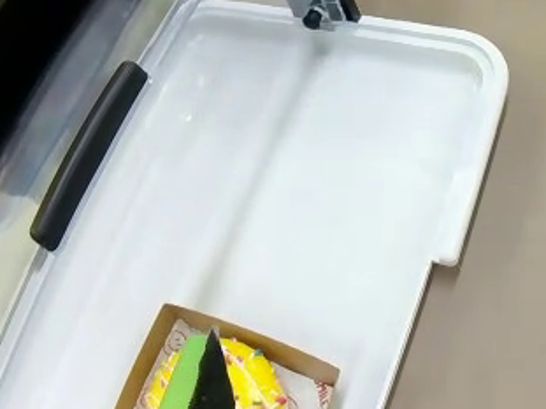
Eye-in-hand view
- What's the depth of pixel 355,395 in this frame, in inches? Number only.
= 14.9
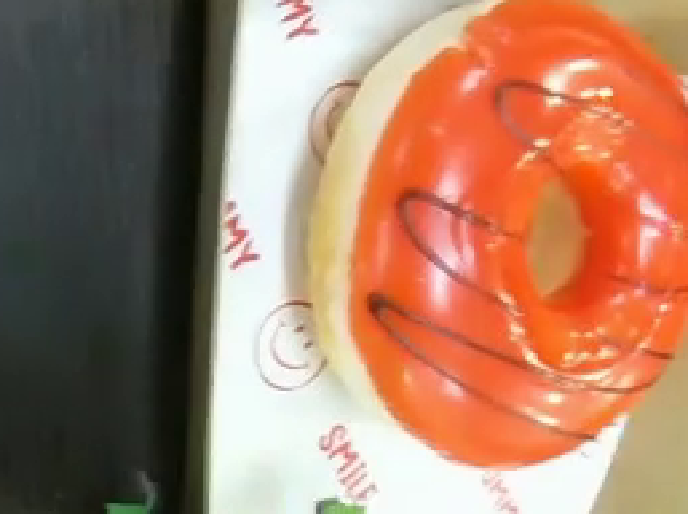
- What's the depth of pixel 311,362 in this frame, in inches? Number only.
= 7.2
